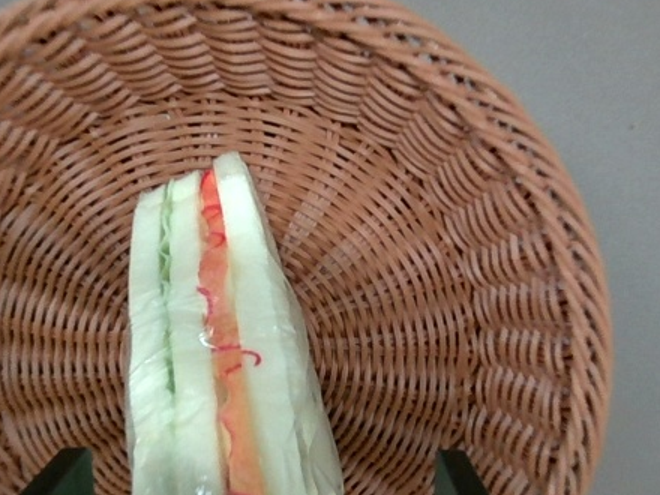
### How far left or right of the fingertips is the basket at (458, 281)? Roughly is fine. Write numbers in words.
eight centimetres to the right

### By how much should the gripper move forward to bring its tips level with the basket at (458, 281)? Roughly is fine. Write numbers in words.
ten centimetres

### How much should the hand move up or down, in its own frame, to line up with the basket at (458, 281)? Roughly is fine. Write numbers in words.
three centimetres up

